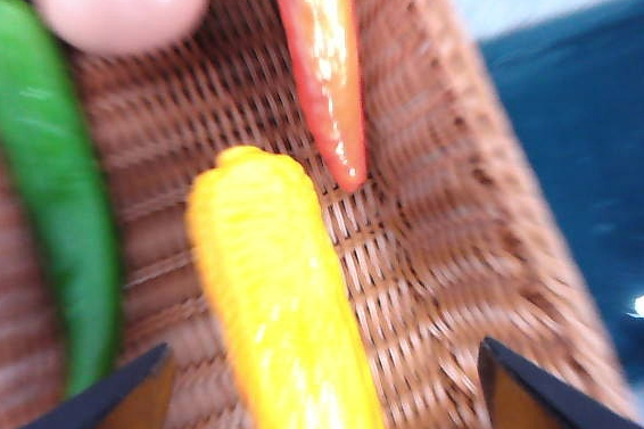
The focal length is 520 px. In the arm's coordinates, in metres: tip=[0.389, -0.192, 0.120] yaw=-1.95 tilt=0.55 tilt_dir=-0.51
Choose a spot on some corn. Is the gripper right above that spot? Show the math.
Corn: pixel (287, 331)
Going straight down, the gripper lands at: (322, 348)
Error right in the image ≈ -0.011 m
Error up in the image ≈ 0.005 m
Image right, in the arm's axes = (cos(yaw), sin(yaw)) = (cos(-1.95), sin(-1.95)) = (-0.370, -0.929)
Image up, in the arm's axes = (-sin(yaw), cos(yaw)) = (0.929, -0.370)
Move = error right × image right + error up × image up = -0.011 × (-0.370, -0.929) + 0.005 × (0.929, -0.370) = (0.009, 0.008) m
Target = tip + move = (0.389, -0.192) + (0.009, 0.008) = (0.398, -0.184) m
Length of the move = √(0.009² + 0.008²) = 0.012 m
Lined up (within 0.02 m)? 0.012 < 0.02, so yes
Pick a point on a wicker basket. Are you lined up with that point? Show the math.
Wicker basket: pixel (445, 253)
Going straight down, the gripper lands at: (322, 348)
Error right in the image ≈ 0.050 m
Error up in the image ≈ 0.034 m
Image right, in the arm's axes = (cos(yaw), sin(yaw)) = (cos(-1.95), sin(-1.95)) = (-0.370, -0.929)
Image up, in the arm's axes = (-sin(yaw), cos(yaw)) = (0.929, -0.370)
Move = error right × image right + error up × image up = 0.050 × (-0.370, -0.929) + 0.034 × (0.929, -0.370) = (0.013, -0.059) m
Target = tip + move = (0.389, -0.192) + (0.013, -0.059) = (0.402, -0.251) m
Length of the move = √(0.013² + (-0.059)²) = 0.060 m
Lined up (within 0.02 m)? 0.060 ≥ 0.02, so no
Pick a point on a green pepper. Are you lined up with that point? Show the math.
Green pepper: pixel (51, 173)
Going straight down, the gripper lands at: (322, 348)
Error right in the image ≈ -0.094 m
Error up in the image ≈ 0.061 m
Image right, in the arm's axes = (cos(yaw), sin(yaw)) = (cos(-1.95), sin(-1.95)) = (-0.370, -0.929)
Image up, in the arm's axes = (-sin(yaw), cos(yaw)) = (0.929, -0.370)
Move = error right × image right + error up × image up = -0.094 × (-0.370, -0.929) + 0.061 × (0.929, -0.370) = (0.091, 0.065) m
Target = tip + move = (0.389, -0.192) + (0.091, 0.065) = (0.480, -0.127) m
Length of the move = √(0.091² + 0.065²) = 0.112 m
Lined up (within 0.02 m)? 0.112 ≥ 0.02, so no
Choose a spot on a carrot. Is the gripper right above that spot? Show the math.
Carrot: pixel (320, 59)
Going straight down, the gripper lands at: (322, 348)
Error right in the image ≈ 0.002 m
Error up in the image ≈ 0.104 m
Image right, in the arm's axes = (cos(yaw), sin(yaw)) = (cos(-1.95), sin(-1.95)) = (-0.370, -0.929)
Image up, in the arm's axes = (-sin(yaw), cos(yaw)) = (0.929, -0.370)
Move = error right × image right + error up × image up = 0.002 × (-0.370, -0.929) + 0.104 × (0.929, -0.370) = (0.096, -0.040) m
Target = tip + move = (0.389, -0.192) + (0.096, -0.040) = (0.485, -0.232) m
Length of the move = √(0.096² + (-0.040)²) = 0.104 m
Lined up (within 0.02 m)? 0.104 ≥ 0.02, so no
